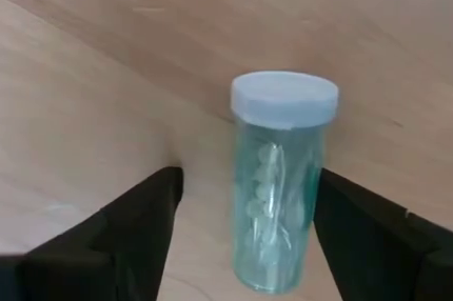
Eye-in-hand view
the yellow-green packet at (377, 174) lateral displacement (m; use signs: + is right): can't see any yellow-green packet
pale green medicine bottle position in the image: (279, 179)
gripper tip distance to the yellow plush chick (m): no yellow plush chick in view
